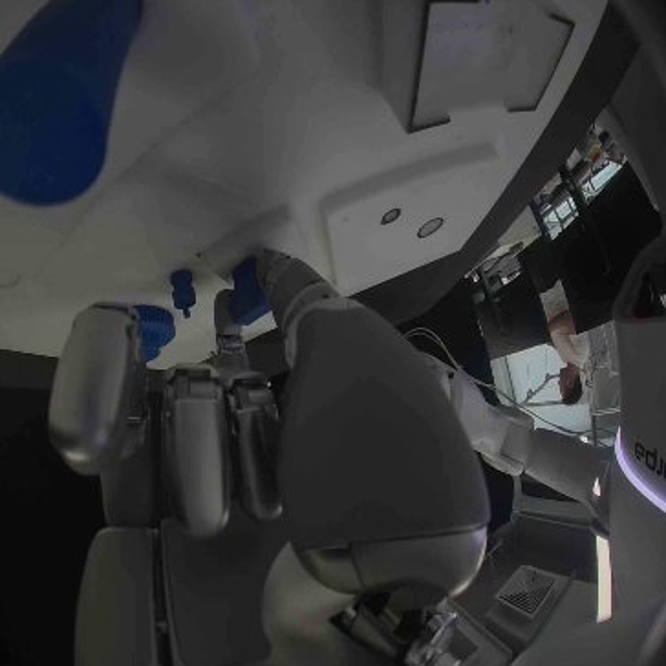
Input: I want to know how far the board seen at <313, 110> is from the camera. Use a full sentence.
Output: Looking through the camera, the board seen at <313, 110> is about 77mm away.
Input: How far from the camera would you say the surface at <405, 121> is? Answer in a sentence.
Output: The distance between the camera and the surface at <405, 121> comes out to 72mm.
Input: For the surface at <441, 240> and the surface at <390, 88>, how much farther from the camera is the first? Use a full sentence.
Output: From the camera, the surface at <441, 240> is more distant than the surface at <390, 88> by 154mm.
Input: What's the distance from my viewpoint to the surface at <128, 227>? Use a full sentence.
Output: The range from the camera to the surface at <128, 227> is 78mm.
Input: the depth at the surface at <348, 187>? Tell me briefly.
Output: The surface at <348, 187> lies at roughly 122mm from the camera.
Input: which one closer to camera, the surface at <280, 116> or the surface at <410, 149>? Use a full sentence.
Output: When the surface at <280, 116> and the surface at <410, 149> are compared by distance to the camera, the closer is the surface at <280, 116>.
